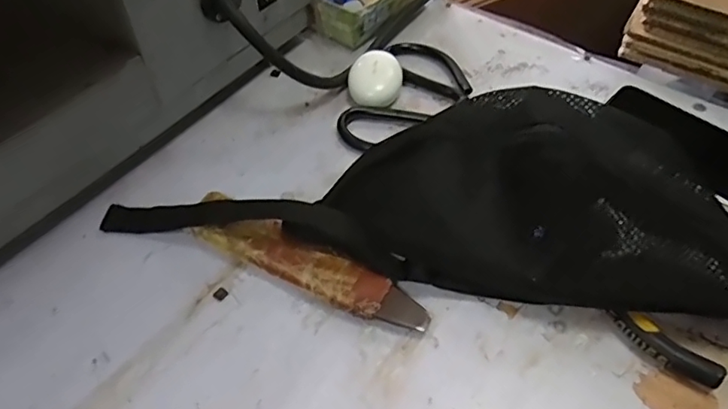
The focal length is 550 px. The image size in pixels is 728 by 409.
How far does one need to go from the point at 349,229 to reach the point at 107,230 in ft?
0.61

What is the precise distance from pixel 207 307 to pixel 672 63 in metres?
0.45

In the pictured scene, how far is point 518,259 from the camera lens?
1.165 feet

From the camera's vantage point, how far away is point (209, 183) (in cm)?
43.2

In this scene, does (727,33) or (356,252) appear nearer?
(356,252)

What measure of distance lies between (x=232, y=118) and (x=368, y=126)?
0.12 meters

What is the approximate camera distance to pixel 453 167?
36.3cm

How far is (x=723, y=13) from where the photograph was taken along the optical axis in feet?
1.54

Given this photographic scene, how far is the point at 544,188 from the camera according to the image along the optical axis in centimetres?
34.7

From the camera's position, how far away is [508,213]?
14.02 inches

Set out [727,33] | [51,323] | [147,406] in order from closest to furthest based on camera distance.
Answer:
[147,406]
[51,323]
[727,33]

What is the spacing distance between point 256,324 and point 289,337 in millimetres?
24

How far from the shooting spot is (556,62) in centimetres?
52.4

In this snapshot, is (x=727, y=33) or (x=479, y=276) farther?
(x=727, y=33)

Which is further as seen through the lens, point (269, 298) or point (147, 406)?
point (269, 298)

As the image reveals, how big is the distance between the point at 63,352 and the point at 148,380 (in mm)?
60

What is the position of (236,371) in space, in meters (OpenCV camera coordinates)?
(-0.080, 0.105, 0.343)

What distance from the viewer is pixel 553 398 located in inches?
12.91

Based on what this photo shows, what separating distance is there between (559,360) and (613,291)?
0.178 ft

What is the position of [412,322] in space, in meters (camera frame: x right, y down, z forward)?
(0.031, 0.076, 0.350)

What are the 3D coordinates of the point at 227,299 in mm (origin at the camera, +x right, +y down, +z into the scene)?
(-93, 65, 373)

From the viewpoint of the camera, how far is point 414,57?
0.53 metres

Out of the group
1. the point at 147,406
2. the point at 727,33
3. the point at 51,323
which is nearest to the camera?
the point at 147,406
